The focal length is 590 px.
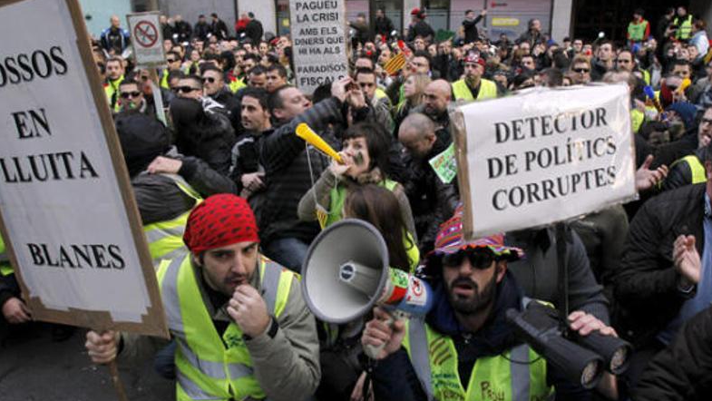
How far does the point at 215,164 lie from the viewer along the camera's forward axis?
4722 mm

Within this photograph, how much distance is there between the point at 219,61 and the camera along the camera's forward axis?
1089cm

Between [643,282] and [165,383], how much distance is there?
2.91m

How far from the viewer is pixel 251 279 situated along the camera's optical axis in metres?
2.40

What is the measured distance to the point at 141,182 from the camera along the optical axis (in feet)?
10.4

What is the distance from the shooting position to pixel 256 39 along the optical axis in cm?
1706

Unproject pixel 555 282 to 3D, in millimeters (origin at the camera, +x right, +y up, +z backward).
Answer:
(914, -376, -2685)

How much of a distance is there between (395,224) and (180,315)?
1139 mm

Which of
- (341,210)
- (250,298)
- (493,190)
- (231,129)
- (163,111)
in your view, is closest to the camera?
(493,190)

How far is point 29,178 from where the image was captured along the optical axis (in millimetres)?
2019

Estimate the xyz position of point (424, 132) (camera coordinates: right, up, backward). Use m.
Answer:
(0.46, 0.46, -3.93)

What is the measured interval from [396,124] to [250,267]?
4016mm

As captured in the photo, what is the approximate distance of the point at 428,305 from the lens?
2.14 metres

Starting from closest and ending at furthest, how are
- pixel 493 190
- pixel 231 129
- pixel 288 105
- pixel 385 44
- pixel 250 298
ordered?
1. pixel 493 190
2. pixel 250 298
3. pixel 288 105
4. pixel 231 129
5. pixel 385 44

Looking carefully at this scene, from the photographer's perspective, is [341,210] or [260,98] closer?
[341,210]

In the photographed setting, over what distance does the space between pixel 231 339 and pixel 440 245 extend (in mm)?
902

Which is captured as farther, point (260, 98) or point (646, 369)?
point (260, 98)

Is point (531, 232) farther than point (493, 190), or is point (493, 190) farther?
point (531, 232)

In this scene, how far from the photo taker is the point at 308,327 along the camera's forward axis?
2.45 meters

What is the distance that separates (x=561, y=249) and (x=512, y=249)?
43 centimetres

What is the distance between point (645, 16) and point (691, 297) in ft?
68.0

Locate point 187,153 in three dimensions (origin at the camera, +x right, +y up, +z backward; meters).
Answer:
(-1.37, 0.38, -4.83)

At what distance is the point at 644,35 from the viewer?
15.3 metres
